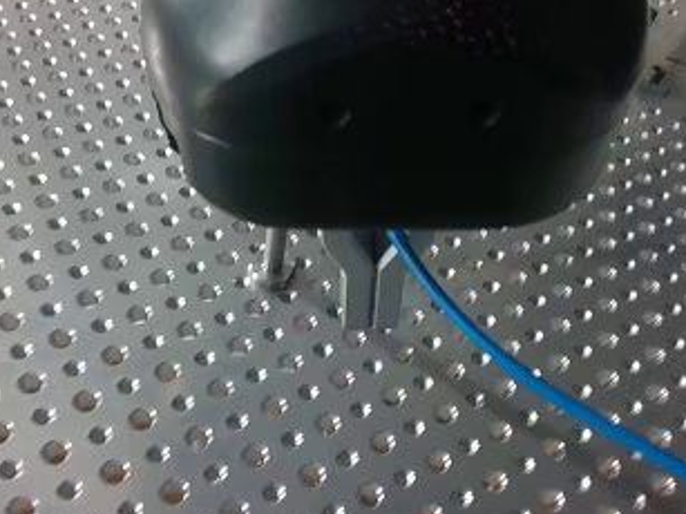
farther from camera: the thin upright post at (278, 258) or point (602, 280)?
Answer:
point (602, 280)
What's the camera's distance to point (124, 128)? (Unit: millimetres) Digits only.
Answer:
323
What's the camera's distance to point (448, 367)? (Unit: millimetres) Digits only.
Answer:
263
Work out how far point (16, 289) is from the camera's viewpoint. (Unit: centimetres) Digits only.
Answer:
25.3
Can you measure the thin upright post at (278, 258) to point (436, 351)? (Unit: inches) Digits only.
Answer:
2.9
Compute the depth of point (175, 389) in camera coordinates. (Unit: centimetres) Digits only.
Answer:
23.6
